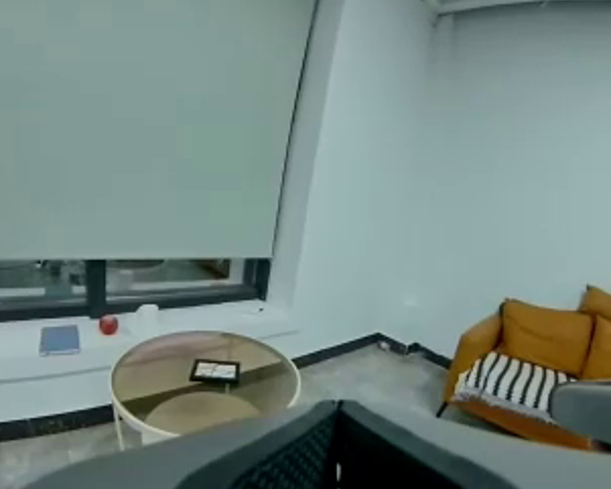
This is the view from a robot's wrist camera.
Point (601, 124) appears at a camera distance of 1.30 metres.
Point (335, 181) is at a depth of 1.67 metres.
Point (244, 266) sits 1.95 metres from the camera.
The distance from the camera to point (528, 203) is 1.65 metres.
